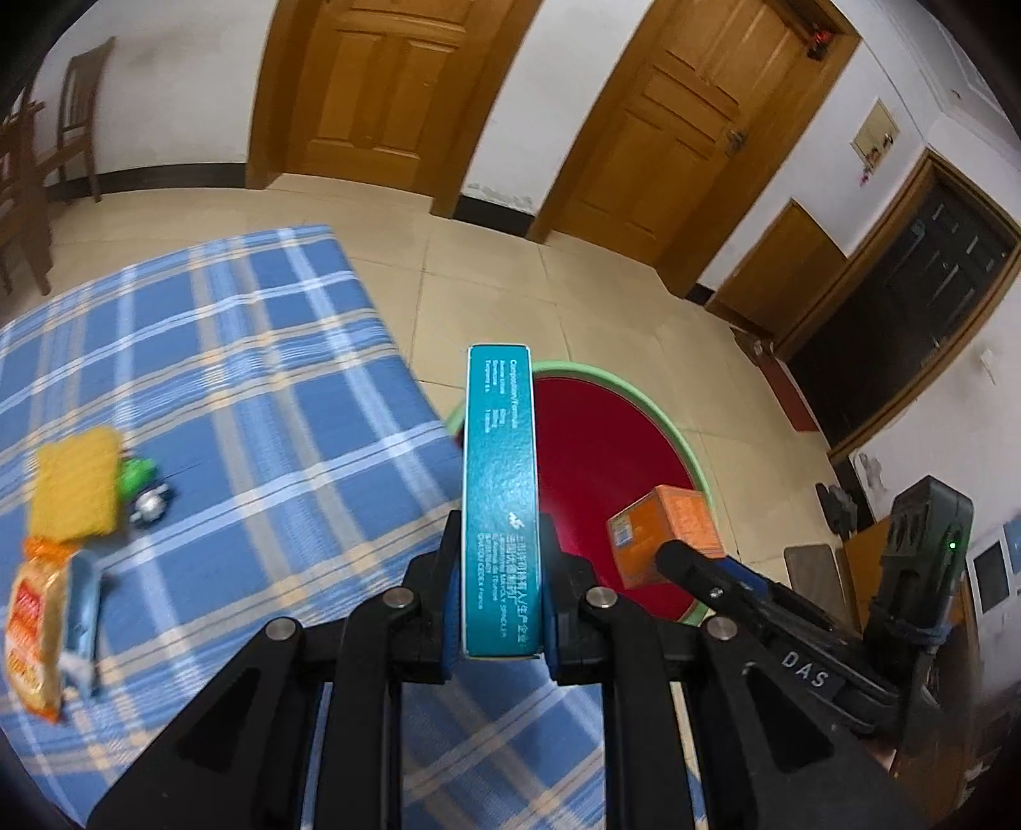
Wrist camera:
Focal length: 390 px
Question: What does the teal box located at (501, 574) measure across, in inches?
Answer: 0.7 inches.

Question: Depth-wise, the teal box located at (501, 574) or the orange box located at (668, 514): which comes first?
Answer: The teal box.

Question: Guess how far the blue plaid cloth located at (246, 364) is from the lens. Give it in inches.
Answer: 7.8 inches.

